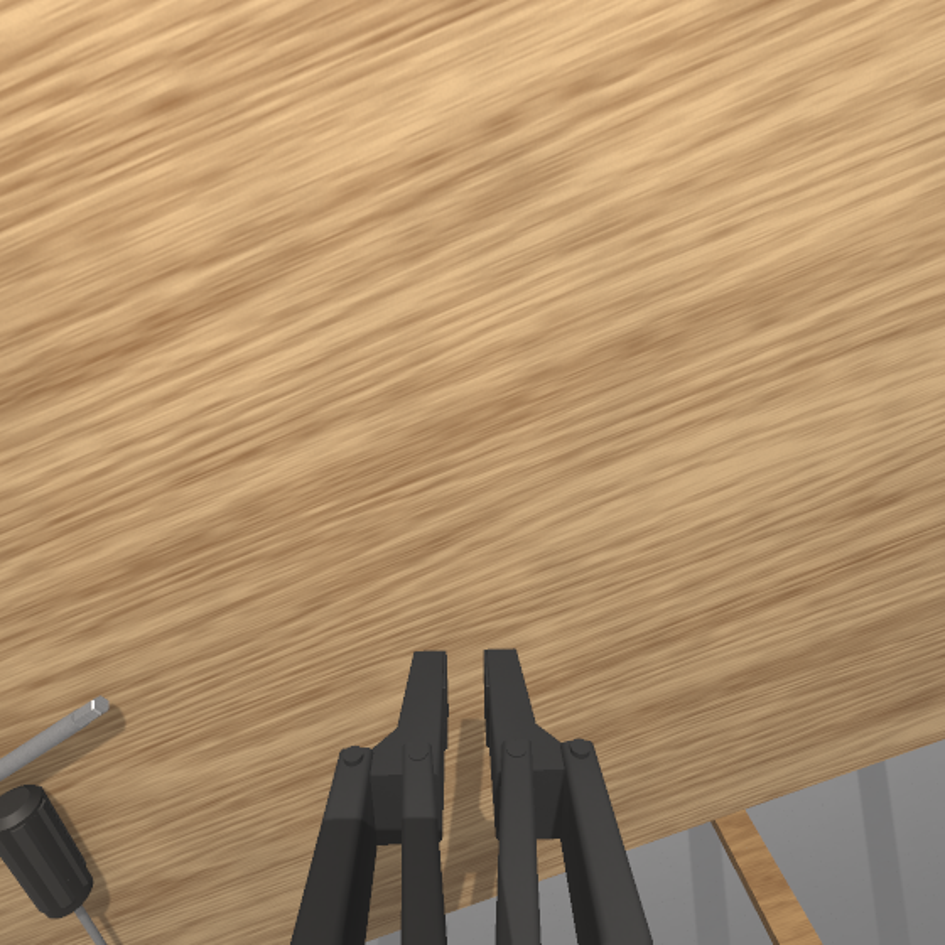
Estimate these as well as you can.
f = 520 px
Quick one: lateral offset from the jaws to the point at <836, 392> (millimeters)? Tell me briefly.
Roughly 130 millimetres to the right.
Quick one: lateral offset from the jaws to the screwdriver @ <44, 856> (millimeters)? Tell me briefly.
Roughly 172 millimetres to the left.
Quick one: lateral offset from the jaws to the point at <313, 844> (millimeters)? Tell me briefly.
Roughly 76 millimetres to the left.
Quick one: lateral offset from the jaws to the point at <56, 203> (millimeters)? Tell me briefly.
Roughly 101 millimetres to the left.
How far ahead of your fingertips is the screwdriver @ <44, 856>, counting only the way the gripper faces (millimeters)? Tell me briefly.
Estimated 21 millimetres.
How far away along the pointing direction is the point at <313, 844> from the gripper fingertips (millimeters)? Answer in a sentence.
That'd be 53 millimetres.
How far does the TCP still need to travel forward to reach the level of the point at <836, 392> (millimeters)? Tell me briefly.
44 millimetres.
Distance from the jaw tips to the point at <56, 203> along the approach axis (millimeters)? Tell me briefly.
Still 14 millimetres.
